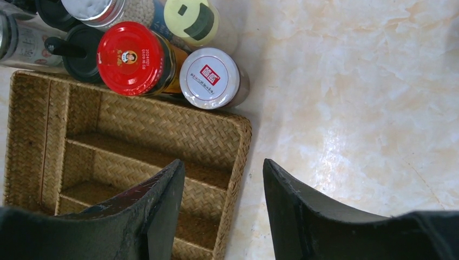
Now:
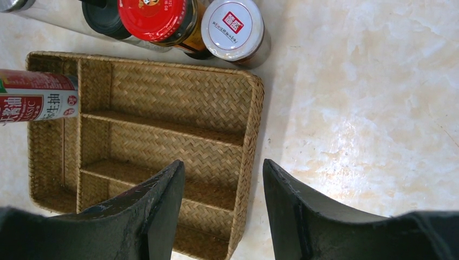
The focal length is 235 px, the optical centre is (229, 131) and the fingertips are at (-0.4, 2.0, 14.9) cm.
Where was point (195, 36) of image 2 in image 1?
[174, 84]
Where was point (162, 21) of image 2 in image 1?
[140, 79]
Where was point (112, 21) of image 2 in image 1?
[91, 71]
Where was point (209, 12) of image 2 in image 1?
[187, 64]
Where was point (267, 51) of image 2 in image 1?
[245, 93]
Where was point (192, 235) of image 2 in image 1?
out of view
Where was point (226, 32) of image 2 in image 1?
[203, 84]
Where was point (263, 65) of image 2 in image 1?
[243, 103]
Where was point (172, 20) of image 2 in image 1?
[150, 78]
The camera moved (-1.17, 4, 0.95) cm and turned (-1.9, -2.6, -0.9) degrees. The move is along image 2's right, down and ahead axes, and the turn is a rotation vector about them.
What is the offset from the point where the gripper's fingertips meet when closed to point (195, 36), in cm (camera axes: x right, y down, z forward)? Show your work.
Match in image 1: (174, 84)
Lens distortion: small
With the camera's turn undone = (174, 84) rotated by (1.9, 2.6, 0.9) degrees = (186, 76)
Parallax in y = 76 - 36 = 40 px
Pixels from centre = 76 - 131 = -55 px
Depth = (focal length × move down - pixels from centre × move ahead) / parallax = (235 × 4 - (-55) × 0.95) / 40 = (940 - (-52.25)) / 40 = 992.25 / 40 = 24.8 cm
Right of the camera = (x - centre x) × depth / focal length = (195 - 229) × 24.8 / 235 = -3.6 cm
Down from the camera = (y - centre y) × depth / focal length = (36 - 131) × 24.8 / 235 = -10.0 cm
From the fingertips = (right, down, depth) - fingertips = (-3.6, -10.0, 24.8) - (-0.4, 2.0, 14.9) = (-3.2, -12.0, 9.9) cm
Would the fingertips close on that exact spot? no
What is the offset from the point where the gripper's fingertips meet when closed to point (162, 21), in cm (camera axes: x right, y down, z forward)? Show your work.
Match in image 1: (140, 79)
Lens distortion: small
With the camera's turn undone = (140, 79) rotated by (1.9, 2.6, 0.9) degrees = (152, 70)
Parallax in y = 70 - 21 = 49 px
Pixels from centre = 70 - 131 = -61 px
Depth = (focal length × move down - pixels from centre × move ahead) / parallax = (235 × 4 - (-61) × 0.95) / 49 = (940 - (-57.95)) / 49 = 997.95 / 49 = 20.4 cm
Right of the camera ≈ -5.9 cm
Down from the camera ≈ -9.7 cm
From the fingertips = (right, down, depth) - fingertips = (-5.9, -9.7, 20.4) - (-0.4, 2.0, 14.9) = (-5.5, -11.7, 5.5) cm
Would the fingertips close on that exact spot? no
